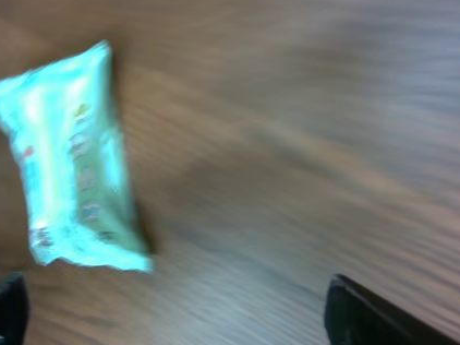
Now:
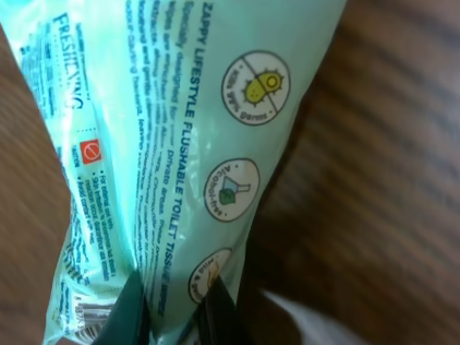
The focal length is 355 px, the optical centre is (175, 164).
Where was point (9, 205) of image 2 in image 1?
[9, 208]
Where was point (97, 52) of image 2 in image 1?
[31, 124]
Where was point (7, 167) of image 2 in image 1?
[5, 186]
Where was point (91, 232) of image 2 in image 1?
[42, 193]
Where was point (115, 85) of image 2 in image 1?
[39, 134]
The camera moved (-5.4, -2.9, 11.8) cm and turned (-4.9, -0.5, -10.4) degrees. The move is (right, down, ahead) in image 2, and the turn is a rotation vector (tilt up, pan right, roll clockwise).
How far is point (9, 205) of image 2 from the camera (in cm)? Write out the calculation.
In image 1: (9, 208)
Lens distortion: small
Corrected for the turn = (9, 208) rotated by (4.9, 0.5, 10.4) degrees = (11, 147)
Disparity in y = 147 - 205 = -58 px
Pixels from centre = 147 - 164 = -17 px
Depth = (focal length · move down - pixels from centre · move ahead) / disparity = (355 · (-2.9) - (-17) · 11.8) / (-58) = (-1029.5 - (-200.6)) / (-58) = -828.9 / (-58) = 14.3 cm
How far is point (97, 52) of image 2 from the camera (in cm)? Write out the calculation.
In image 1: (31, 124)
Lens distortion: small
Corrected for the turn = (31, 124) rotated by (4.9, 0.5, 10.4) degrees = (45, 68)
Disparity in x = 45 - 97 = -52 px
Pixels from centre = 45 - 175 = -130 px
Depth = (focal length · move right - pixels from centre · move ahead) / disparity = (355 · (-5.4) - (-130) · 11.8) / (-52) = (-1917 - (-1534)) / (-52) = -383 / (-52) = 7.4 cm
